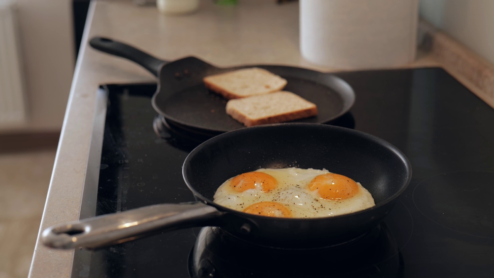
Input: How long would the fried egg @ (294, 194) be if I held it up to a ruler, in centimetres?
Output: 16.2 centimetres
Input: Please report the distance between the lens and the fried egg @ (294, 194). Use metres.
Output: 0.778 metres
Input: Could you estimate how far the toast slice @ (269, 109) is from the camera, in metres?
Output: 1.054 metres
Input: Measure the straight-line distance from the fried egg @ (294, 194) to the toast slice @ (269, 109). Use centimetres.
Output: 29.4 centimetres
